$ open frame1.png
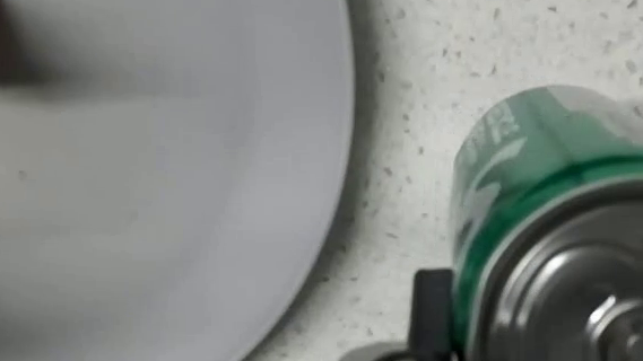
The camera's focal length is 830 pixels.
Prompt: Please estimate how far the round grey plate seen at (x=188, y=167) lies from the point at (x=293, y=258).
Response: 4.4cm

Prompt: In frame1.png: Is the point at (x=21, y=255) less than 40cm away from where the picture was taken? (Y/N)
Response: Y

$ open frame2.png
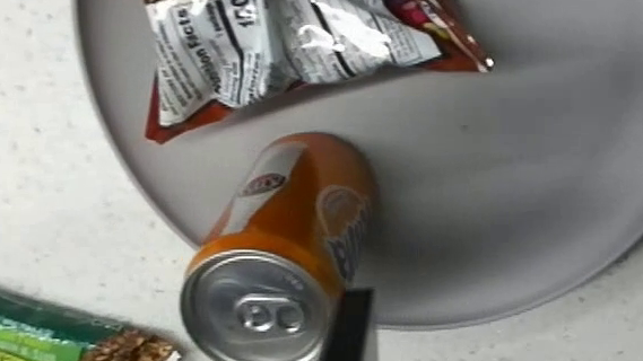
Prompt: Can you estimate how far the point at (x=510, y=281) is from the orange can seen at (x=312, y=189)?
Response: 11.6cm

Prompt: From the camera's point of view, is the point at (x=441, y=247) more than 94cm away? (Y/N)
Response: N

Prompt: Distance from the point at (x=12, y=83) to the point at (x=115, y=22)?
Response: 5.9cm

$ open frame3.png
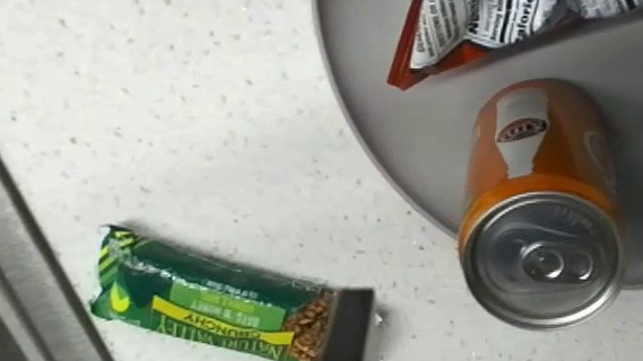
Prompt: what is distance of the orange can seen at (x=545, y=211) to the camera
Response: 25.5cm

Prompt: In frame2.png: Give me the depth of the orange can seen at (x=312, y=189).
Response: 32.1cm

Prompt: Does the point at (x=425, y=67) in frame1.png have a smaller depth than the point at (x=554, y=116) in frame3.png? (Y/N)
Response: Y

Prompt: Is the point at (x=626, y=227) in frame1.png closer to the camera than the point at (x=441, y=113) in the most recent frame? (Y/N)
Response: Y

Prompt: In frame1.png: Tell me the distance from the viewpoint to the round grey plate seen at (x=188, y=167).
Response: 27.1cm

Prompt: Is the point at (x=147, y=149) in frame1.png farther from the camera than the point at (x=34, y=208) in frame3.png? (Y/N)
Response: N

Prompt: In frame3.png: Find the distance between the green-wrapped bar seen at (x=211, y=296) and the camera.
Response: 38.6cm

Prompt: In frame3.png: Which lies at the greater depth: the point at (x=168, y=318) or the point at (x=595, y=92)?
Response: the point at (x=168, y=318)

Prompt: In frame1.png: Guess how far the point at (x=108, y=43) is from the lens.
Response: 26.5cm

